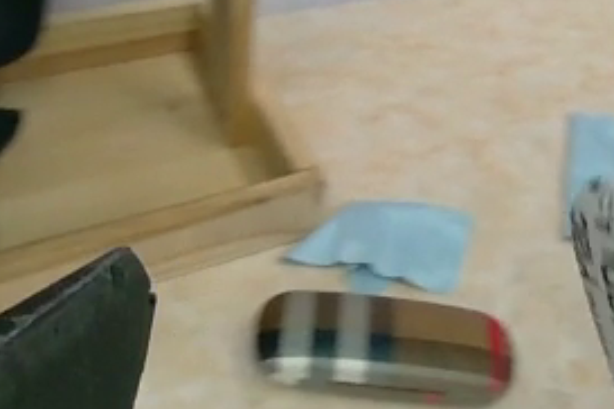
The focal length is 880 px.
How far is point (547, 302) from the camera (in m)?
0.610
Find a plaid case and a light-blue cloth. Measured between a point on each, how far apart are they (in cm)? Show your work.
Plaid case: at (408, 349), depth ≈ 51.7 cm
Light-blue cloth: at (387, 241), depth ≈ 61.5 cm
Difference in the image plane ≈ 5.6 cm
Depth difference = 61.5 - 51.7 = 9.8 cm
Total distance = √(difference in the image plane² + depth difference²) = √(5.6² + 9.8²) = 11.3 cm
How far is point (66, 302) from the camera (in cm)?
11.8
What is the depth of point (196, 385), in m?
0.522
